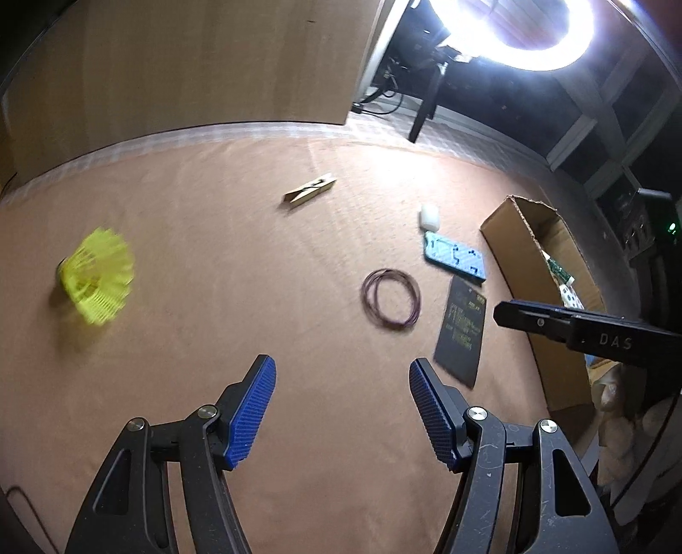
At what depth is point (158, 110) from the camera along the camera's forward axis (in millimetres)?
209

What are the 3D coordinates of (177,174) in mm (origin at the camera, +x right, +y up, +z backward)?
(-169, 119, -211)

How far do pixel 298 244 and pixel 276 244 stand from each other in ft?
0.060

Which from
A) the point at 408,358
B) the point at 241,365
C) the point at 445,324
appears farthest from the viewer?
the point at 445,324

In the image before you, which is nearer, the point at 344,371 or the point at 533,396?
the point at 344,371

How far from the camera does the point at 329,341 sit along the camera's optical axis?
18.3 cm

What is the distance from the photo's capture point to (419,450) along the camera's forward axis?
16.2 cm

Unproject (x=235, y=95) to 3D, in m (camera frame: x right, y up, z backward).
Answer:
(-0.136, 0.247, -0.243)

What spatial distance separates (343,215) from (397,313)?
0.345ft

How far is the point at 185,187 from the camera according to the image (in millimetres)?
207

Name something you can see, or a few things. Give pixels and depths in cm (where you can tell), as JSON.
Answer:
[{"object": "yellow shuttlecock", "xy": [96, 284]}, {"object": "wooden clothespin", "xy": [310, 192], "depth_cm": 23.0}]

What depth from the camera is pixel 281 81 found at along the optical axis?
250mm

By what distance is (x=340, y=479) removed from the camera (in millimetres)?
140

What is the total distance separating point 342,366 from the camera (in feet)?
0.583

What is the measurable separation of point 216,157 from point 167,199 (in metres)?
0.076

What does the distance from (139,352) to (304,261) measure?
147 millimetres

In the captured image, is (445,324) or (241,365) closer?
(241,365)

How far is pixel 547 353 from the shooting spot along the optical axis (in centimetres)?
21.9
